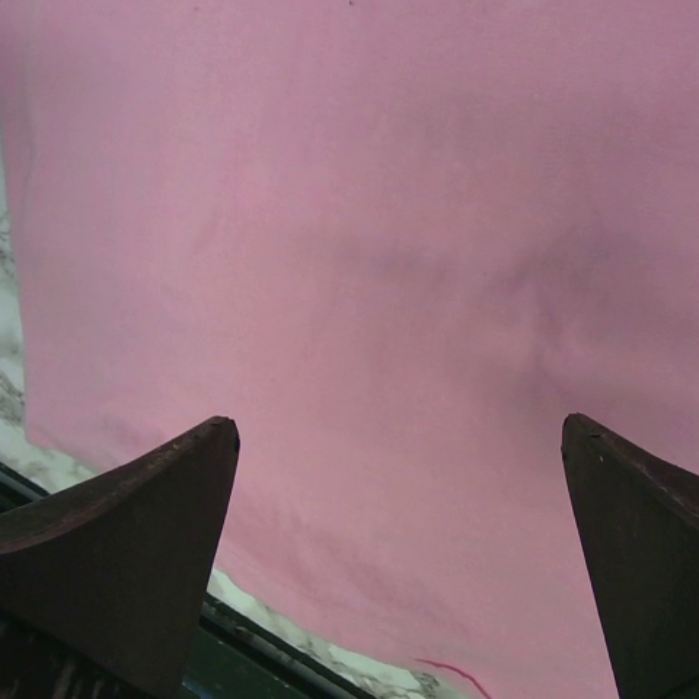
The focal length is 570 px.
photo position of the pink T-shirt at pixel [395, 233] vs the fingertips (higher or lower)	higher
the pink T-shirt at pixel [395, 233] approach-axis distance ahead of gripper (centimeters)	10.8
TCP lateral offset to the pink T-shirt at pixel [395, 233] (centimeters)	left 0.3
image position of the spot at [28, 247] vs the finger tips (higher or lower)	higher
